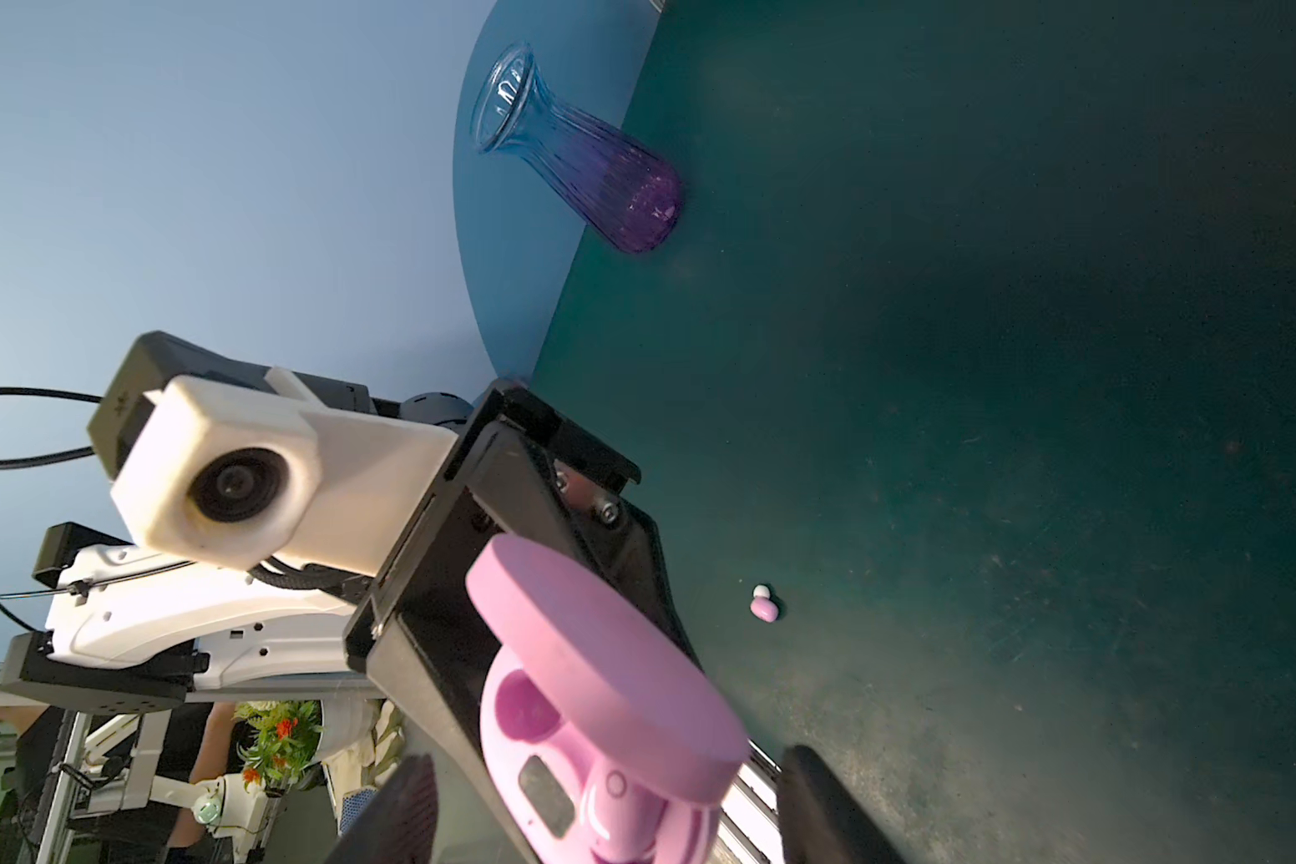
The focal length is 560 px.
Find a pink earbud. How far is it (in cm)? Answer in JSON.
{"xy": [636, 826], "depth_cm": 9.7}
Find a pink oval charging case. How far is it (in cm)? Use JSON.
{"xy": [614, 739], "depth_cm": 8.3}
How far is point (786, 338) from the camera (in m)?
0.49
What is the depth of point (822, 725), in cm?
39.7
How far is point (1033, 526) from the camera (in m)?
0.33
